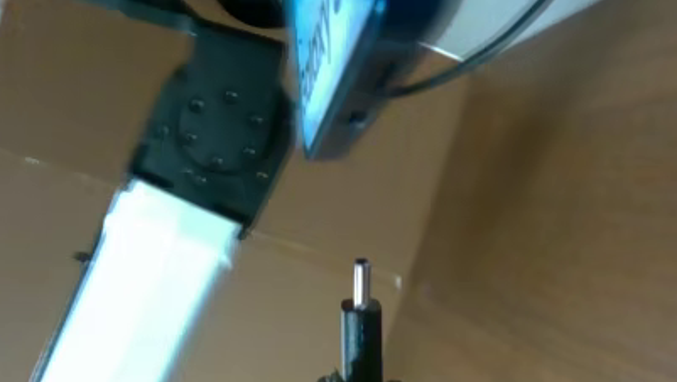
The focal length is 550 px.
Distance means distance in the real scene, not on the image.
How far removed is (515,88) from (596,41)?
6.96 inches

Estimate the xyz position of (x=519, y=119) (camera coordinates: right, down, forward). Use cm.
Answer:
(25.2, -9.9, 75.0)

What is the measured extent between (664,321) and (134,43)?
0.800m

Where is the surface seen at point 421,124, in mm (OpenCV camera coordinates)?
(153, -121, 995)

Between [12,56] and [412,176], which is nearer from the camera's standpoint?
[12,56]

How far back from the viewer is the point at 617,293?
46.1cm

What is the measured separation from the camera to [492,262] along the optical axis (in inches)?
27.28

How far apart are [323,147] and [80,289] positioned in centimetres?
21.9

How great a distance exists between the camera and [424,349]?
31.56 inches

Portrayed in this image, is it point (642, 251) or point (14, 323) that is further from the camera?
point (14, 323)

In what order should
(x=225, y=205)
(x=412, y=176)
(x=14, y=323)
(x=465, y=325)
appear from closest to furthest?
(x=225, y=205) → (x=465, y=325) → (x=14, y=323) → (x=412, y=176)

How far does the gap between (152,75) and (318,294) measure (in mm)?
449

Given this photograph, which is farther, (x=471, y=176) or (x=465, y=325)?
(x=471, y=176)

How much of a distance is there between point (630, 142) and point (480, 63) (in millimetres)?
485

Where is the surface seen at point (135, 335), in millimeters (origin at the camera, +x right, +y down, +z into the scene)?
(-94, 68, 261)

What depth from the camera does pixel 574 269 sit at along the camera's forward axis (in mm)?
528

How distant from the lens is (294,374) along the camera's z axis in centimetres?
95.7

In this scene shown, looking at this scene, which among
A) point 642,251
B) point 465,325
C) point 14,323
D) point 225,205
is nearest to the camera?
point 225,205

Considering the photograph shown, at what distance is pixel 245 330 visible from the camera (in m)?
0.947

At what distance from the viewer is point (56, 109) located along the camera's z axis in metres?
0.848

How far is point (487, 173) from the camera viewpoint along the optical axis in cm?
79.6

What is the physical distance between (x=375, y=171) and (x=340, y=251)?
0.154 meters

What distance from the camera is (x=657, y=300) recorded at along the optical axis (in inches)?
16.34
